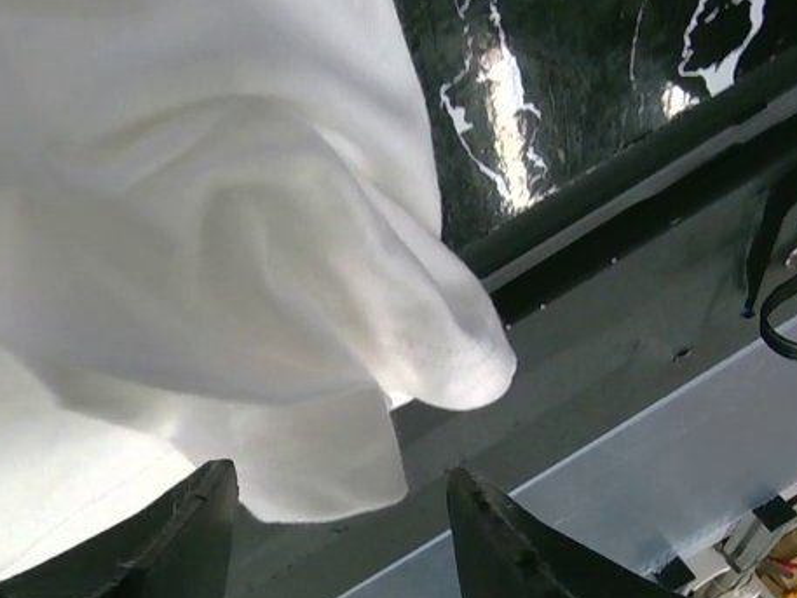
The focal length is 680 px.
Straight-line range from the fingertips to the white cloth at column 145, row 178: 0.075 m.
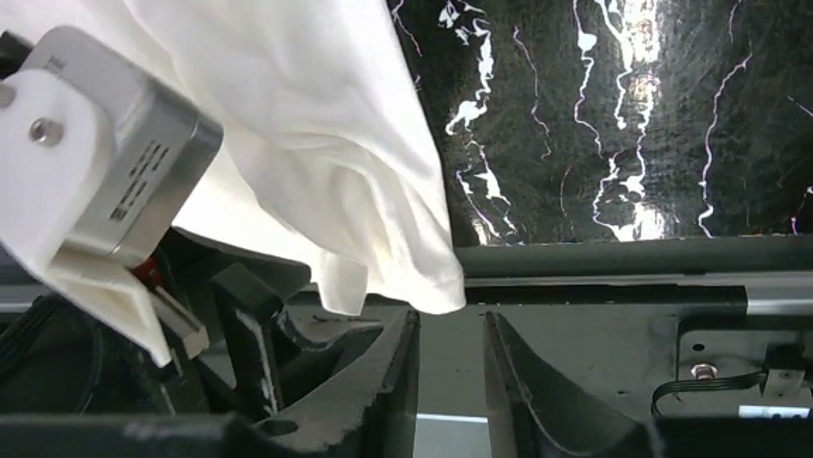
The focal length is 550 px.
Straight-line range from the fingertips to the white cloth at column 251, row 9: 0.156 m.
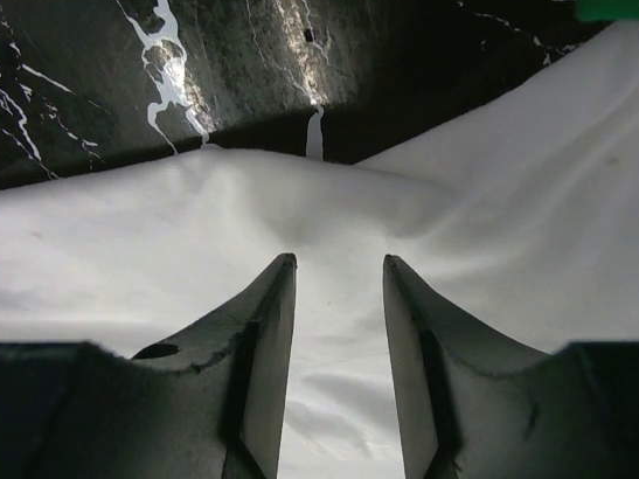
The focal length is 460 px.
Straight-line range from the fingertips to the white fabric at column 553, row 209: 0.067 m.
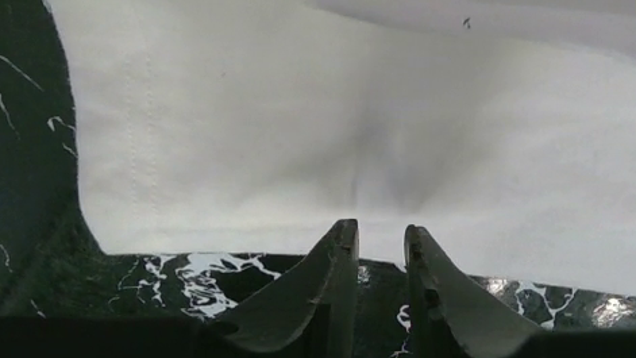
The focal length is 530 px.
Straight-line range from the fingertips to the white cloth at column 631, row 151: 0.073 m.
